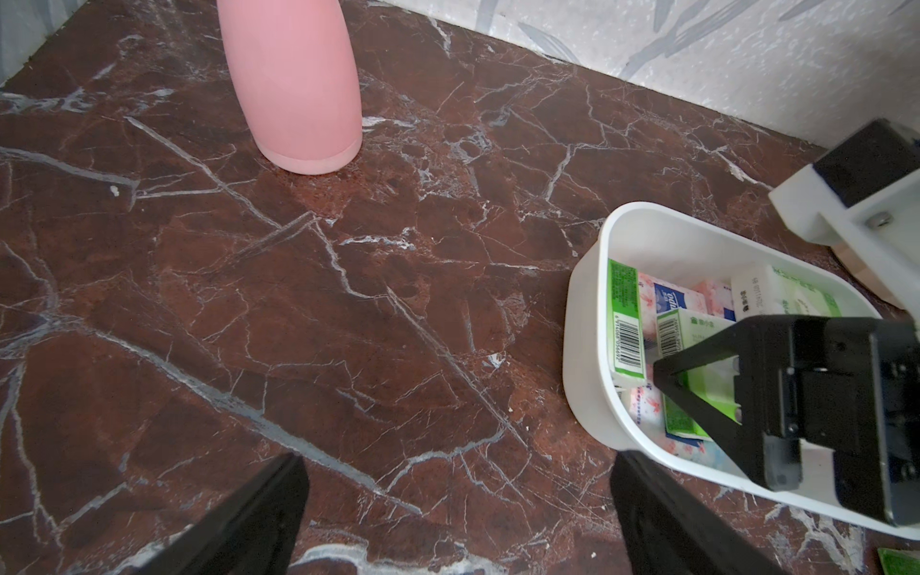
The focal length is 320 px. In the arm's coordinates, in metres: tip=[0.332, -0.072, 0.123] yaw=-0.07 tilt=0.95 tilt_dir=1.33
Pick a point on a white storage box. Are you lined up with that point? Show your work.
White storage box: at (672, 246)
Spot straight below the gripper: (414, 461)
Error right in the image ≈ 0.192 m
Error up in the image ≈ 0.143 m
Image right, in the arm's axes = (cos(yaw), sin(yaw)) = (cos(-0.07), sin(-0.07)) = (0.998, -0.070)
Image up, in the arm's axes = (-sin(yaw), cos(yaw)) = (0.070, 0.998)
Move = error right × image right + error up × image up = 0.192 × (0.998, -0.070) + 0.143 × (0.070, 0.998) = (0.202, 0.129) m
New position = tip + move = (0.332, -0.072) + (0.202, 0.129) = (0.534, 0.057) m
Length of the move = √(0.202² + 0.129²) = 0.240 m
Lined up (within 0.02 m)? 0.240 ≥ 0.02, so no
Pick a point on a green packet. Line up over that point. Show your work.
Green packet: at (624, 322)
Spot straight below the gripper: (414, 461)
Error right in the image ≈ 0.120 m
Error up in the image ≈ 0.073 m
Image right, in the arm's axes = (cos(yaw), sin(yaw)) = (cos(-0.07), sin(-0.07)) = (0.998, -0.070)
Image up, in the arm's axes = (-sin(yaw), cos(yaw)) = (0.070, 0.998)
Move = error right × image right + error up × image up = 0.120 × (0.998, -0.070) + 0.073 × (0.070, 0.998) = (0.125, 0.064) m
New position = tip + move = (0.332, -0.072) + (0.125, 0.064) = (0.457, -0.008) m
Length of the move = √(0.125² + 0.064²) = 0.140 m
Lined up to begin with (within 0.02 m)? 0.140 ≥ 0.02, so no
